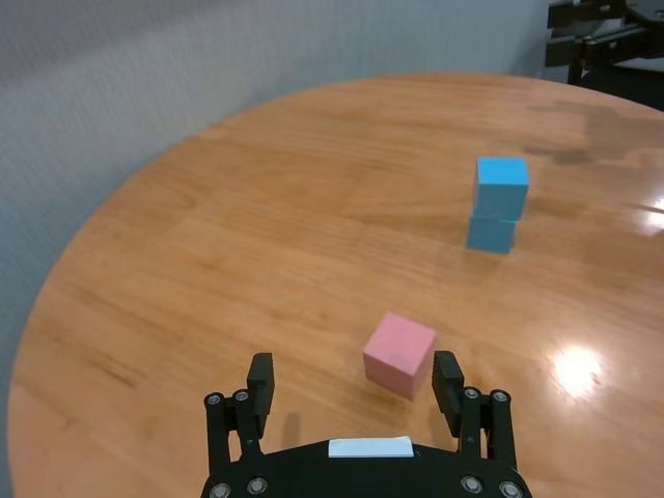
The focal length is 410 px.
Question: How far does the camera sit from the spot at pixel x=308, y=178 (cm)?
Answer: 39.5 cm

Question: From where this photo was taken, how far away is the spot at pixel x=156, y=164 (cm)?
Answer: 45.6 cm

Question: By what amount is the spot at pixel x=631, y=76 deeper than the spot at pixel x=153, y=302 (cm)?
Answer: 81.2 cm

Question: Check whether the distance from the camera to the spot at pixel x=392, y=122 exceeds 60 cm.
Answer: No

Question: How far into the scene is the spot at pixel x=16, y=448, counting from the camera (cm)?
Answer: 23.5 cm

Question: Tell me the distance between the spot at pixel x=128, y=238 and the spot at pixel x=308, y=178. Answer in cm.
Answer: 17.4 cm

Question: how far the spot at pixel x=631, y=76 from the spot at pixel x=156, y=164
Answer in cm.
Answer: 128.7 cm

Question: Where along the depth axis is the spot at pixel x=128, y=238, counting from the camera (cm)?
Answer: 36.6 cm

